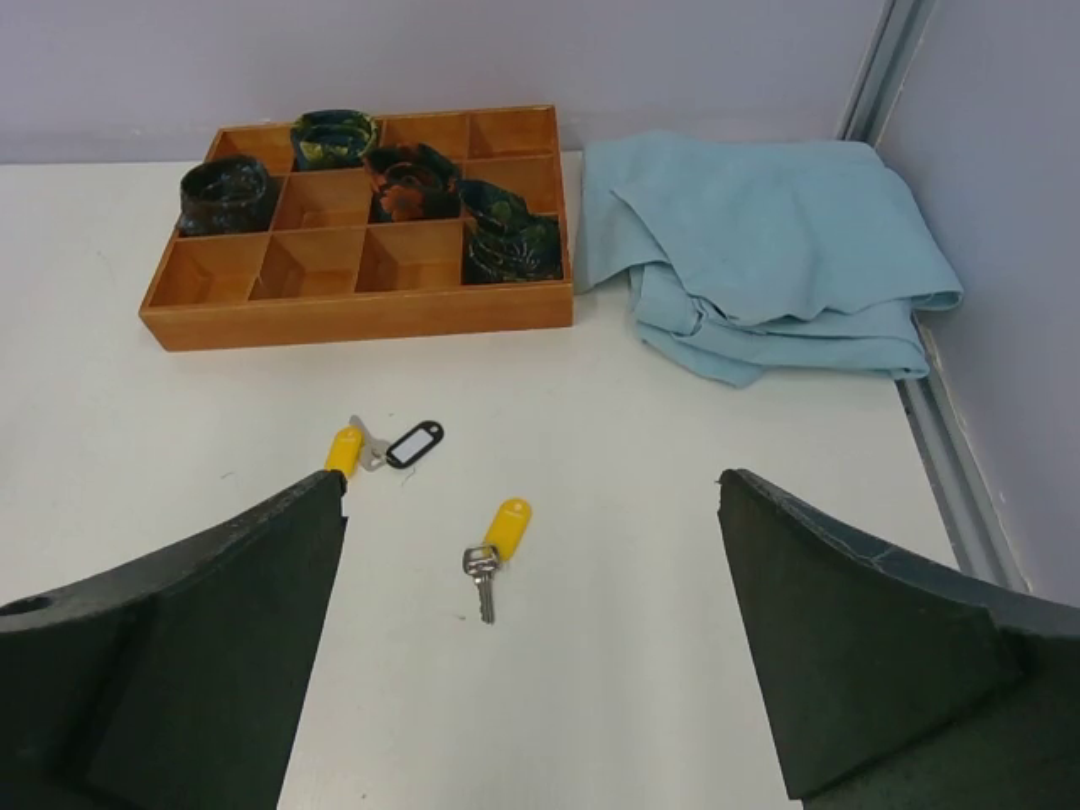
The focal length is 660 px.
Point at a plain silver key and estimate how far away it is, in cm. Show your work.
Position in the image: (481, 561)
Edge pixels: (481, 545), (481, 618)
Apparent span = 618 - 545 = 73 px
Real span ≈ 4.7 cm
Distance = focal length · real span / apparent span = 660 · 4.7 / 73 = 42.5 cm
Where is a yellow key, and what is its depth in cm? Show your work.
Position in the image: (512, 518)
Edge pixels: (498, 548), (522, 500)
Apparent span = √((522 - 498)² + (548 - 500)²) = 54 px
Real span ≈ 3.7 cm
Distance = focal length · real span / apparent span = 660 · 3.7 / 54 = 45.2 cm
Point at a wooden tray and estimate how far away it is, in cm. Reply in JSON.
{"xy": [328, 277], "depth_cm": 59.0}
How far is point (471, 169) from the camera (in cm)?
61.4
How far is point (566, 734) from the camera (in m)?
0.371
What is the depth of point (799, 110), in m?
0.676
